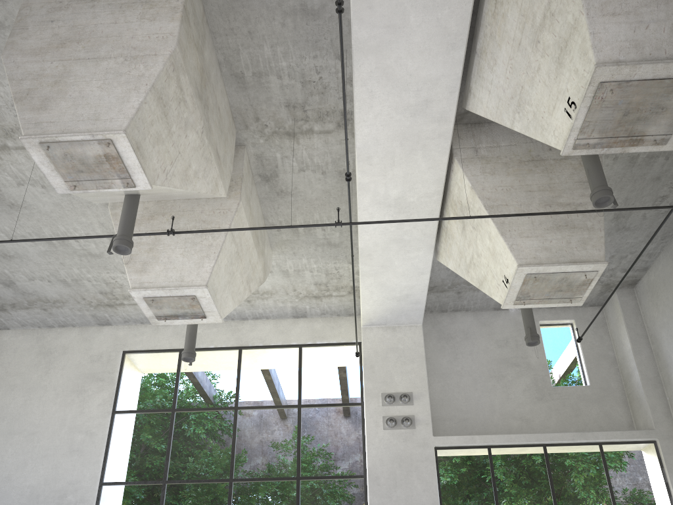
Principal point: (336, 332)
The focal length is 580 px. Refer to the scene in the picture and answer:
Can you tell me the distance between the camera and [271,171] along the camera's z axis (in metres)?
10.0

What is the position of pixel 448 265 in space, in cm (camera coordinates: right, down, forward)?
(207, -123, 1066)

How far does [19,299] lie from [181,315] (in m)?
7.00

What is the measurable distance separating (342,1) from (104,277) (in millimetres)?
9149

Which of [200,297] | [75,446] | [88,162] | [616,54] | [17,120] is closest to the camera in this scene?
[616,54]

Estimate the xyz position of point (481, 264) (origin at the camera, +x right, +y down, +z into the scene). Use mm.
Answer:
(2284, -1085, 9100)

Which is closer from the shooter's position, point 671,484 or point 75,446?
point 671,484

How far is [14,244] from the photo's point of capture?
463 inches

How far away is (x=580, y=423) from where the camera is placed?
1290 centimetres

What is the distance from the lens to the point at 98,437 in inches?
526

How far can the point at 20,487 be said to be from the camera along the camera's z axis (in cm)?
1290

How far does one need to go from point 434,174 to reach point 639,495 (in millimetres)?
29466

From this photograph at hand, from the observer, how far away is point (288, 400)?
33.0m

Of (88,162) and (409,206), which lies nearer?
(88,162)

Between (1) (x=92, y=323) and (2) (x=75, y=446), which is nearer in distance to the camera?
(2) (x=75, y=446)

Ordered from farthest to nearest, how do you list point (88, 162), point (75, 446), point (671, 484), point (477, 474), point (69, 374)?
point (477, 474)
point (69, 374)
point (75, 446)
point (671, 484)
point (88, 162)

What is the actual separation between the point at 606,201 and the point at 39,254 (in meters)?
10.8

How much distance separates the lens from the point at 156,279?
27.3 feet

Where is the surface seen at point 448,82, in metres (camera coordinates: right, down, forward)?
(1.47, -3.29, 7.59)

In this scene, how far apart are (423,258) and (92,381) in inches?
338

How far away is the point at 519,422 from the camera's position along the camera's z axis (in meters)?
13.0

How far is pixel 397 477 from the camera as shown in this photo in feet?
38.6

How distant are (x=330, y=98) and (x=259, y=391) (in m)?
56.4
